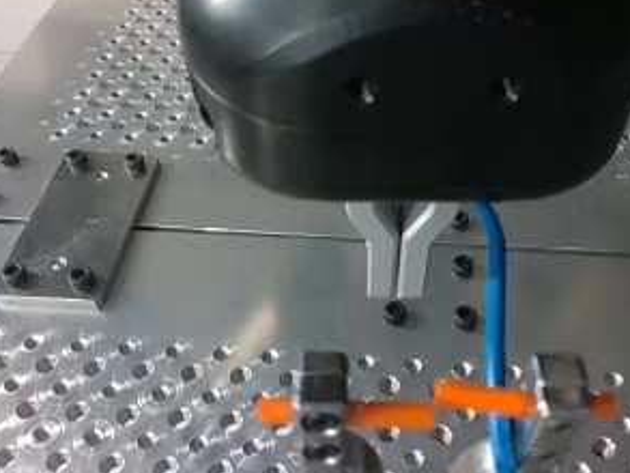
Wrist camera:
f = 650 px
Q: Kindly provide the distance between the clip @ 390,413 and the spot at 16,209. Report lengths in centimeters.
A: 31.1 cm
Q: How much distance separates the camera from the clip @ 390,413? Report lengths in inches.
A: 2.9 in
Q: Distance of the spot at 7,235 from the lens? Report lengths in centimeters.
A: 32.7 cm
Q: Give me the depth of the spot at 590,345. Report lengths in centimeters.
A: 26.9 cm
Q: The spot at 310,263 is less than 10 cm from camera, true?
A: no
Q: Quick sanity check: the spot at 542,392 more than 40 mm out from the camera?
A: yes
